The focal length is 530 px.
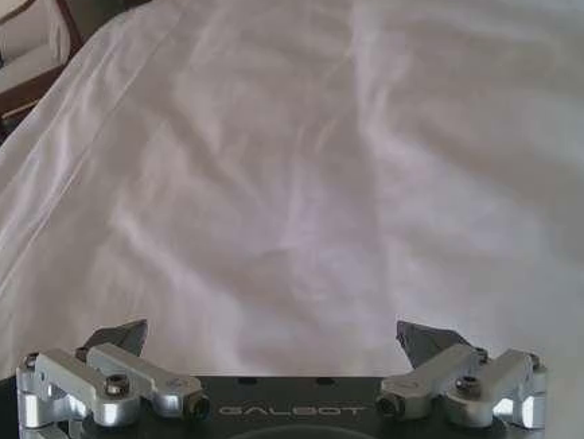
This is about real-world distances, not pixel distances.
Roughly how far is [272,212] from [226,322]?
11.3cm

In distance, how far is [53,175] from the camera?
709mm

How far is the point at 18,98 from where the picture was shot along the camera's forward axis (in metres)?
1.574

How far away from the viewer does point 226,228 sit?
0.459m

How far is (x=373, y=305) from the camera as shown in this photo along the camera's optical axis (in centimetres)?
34.7

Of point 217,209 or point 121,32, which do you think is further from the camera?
point 121,32

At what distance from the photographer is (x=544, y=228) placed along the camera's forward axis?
0.330 meters

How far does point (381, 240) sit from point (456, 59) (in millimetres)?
229

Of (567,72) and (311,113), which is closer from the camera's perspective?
(567,72)

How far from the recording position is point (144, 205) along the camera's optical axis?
21.47 inches

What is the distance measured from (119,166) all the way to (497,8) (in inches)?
18.28

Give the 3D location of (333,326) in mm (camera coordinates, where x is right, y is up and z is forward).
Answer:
(26, -70, 349)

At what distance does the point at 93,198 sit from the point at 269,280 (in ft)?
1.006

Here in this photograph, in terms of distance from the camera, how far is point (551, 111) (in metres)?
0.408

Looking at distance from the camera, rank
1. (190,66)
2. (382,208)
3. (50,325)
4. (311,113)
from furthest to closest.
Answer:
(190,66) → (311,113) → (50,325) → (382,208)

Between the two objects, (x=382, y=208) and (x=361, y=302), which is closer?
(x=361, y=302)

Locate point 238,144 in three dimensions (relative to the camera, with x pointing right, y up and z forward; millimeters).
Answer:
(-57, 80, 558)

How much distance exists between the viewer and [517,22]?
1.717 ft

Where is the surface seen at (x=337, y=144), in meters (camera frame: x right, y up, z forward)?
(0.041, 0.070, 0.493)

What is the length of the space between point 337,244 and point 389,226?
1.60 inches

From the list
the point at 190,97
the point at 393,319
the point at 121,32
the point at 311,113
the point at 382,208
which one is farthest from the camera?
the point at 121,32

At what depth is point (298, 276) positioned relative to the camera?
39.4 centimetres

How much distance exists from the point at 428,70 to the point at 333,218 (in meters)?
0.198
